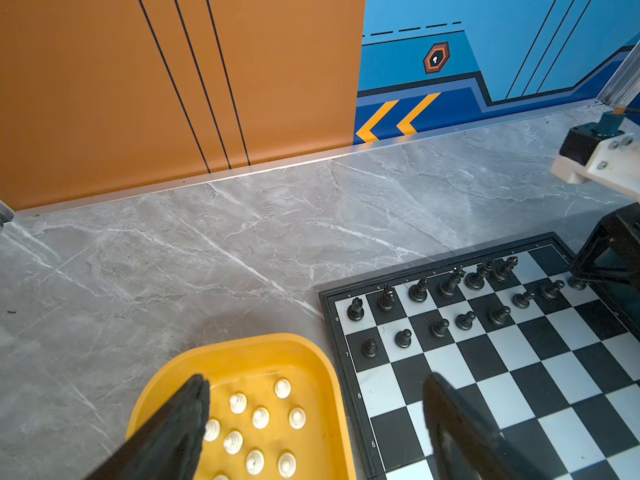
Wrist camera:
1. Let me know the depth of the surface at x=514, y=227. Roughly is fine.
15 in.
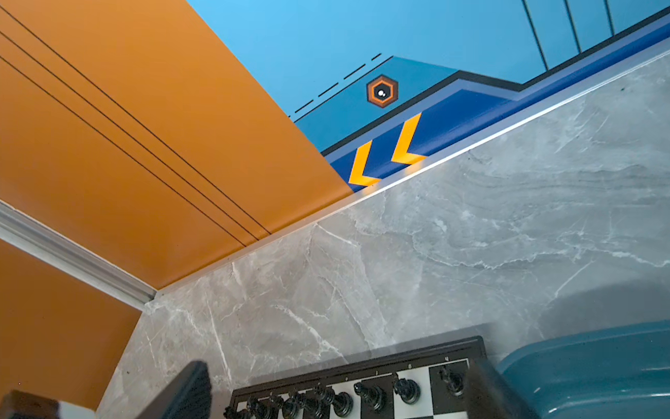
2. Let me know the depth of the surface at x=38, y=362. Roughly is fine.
27 in.
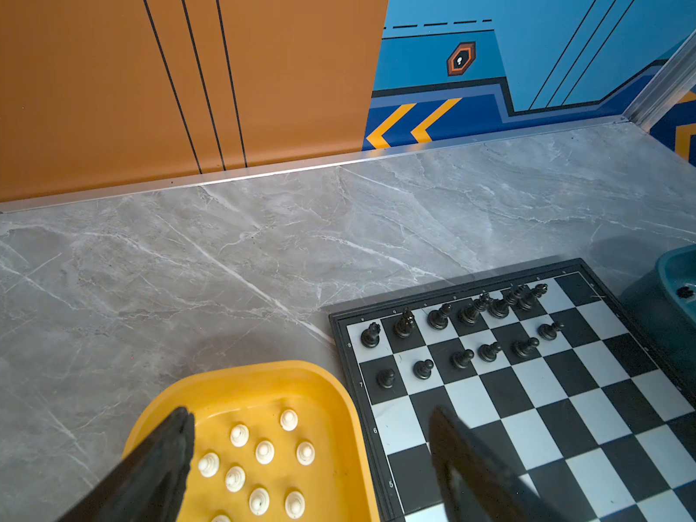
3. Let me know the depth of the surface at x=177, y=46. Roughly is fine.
12 in.
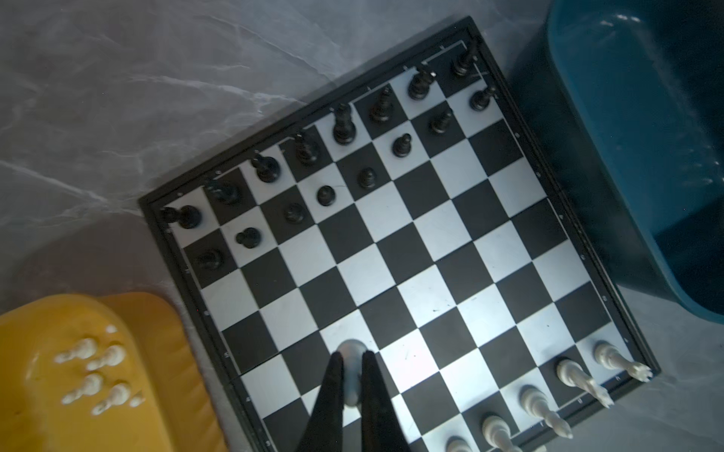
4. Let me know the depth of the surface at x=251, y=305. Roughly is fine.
8 in.
